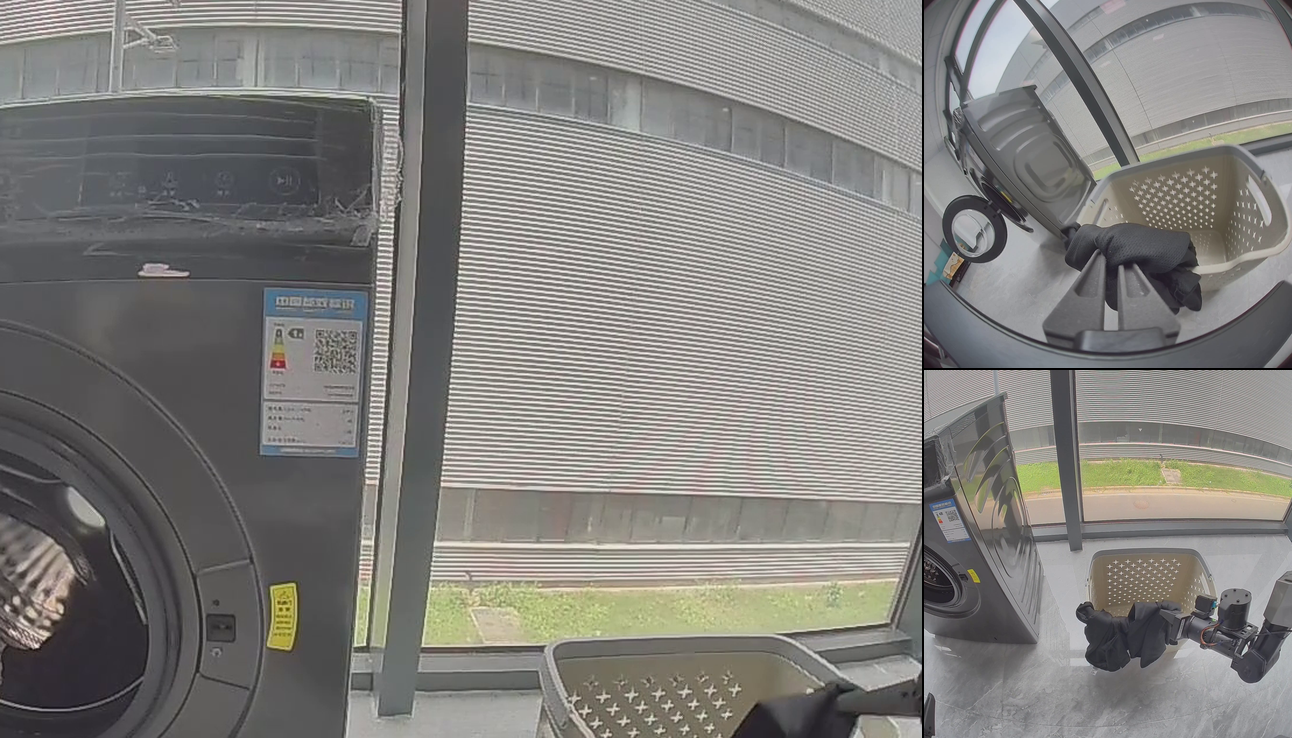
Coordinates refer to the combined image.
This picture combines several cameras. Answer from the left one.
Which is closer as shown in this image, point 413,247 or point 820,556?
point 413,247

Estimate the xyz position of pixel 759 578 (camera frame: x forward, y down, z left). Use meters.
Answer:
(1.366, 0.461, -0.729)

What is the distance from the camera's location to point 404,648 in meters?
0.977

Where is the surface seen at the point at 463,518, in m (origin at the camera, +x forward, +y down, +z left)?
(1.136, 0.281, -0.012)

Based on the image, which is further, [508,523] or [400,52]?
[508,523]

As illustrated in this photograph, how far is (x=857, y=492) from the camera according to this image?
55.96 inches

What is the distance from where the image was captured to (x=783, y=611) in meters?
1.405

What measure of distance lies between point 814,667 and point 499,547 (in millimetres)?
617

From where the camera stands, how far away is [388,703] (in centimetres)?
98.6

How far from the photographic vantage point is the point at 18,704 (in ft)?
1.315

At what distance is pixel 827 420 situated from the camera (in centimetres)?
135.6

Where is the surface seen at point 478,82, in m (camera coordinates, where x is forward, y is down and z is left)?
(1.046, -0.496, -0.046)

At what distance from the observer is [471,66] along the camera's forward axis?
3.415ft

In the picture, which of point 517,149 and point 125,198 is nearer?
point 125,198

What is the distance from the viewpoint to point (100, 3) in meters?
0.883

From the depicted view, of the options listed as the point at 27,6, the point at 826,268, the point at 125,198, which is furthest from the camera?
the point at 826,268

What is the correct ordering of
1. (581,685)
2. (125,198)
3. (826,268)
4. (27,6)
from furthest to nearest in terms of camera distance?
1. (826,268)
2. (27,6)
3. (581,685)
4. (125,198)

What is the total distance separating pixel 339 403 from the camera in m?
0.395

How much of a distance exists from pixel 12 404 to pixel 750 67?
1410 mm

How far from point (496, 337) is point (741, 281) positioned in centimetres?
54.1

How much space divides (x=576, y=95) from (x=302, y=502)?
3.181 ft

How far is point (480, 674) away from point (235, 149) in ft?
3.494

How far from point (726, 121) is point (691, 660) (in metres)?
1.003
